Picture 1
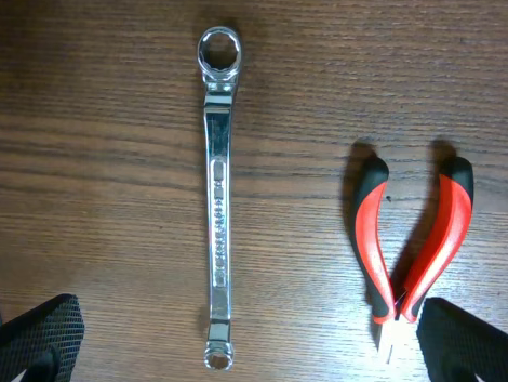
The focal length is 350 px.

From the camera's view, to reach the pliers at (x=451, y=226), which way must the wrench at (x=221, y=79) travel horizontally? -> right
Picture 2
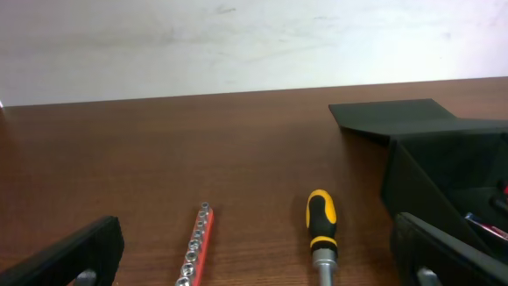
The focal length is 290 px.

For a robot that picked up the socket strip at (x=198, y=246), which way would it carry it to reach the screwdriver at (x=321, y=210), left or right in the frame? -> right
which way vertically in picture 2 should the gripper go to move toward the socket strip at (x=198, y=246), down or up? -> down
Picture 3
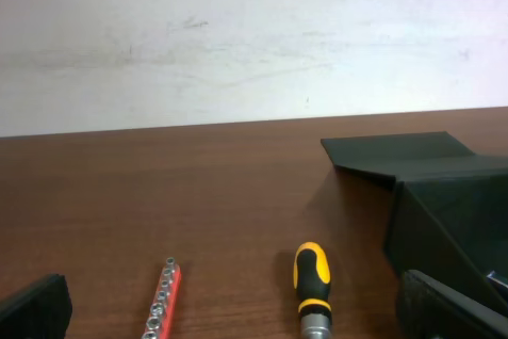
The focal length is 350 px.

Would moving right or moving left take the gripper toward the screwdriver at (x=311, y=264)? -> right
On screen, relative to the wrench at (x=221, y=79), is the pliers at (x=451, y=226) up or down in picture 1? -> down
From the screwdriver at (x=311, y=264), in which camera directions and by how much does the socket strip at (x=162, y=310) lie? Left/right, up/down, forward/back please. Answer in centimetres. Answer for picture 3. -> left 12.0 centimetres, down 2.9 centimetres, back 2.2 centimetres
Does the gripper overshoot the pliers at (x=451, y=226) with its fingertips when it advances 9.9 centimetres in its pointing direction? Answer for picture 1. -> yes
